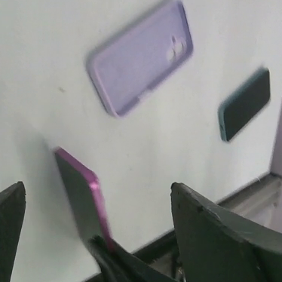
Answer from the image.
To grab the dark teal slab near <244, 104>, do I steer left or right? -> Right.
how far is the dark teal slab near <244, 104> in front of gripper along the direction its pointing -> About 29.9 cm.
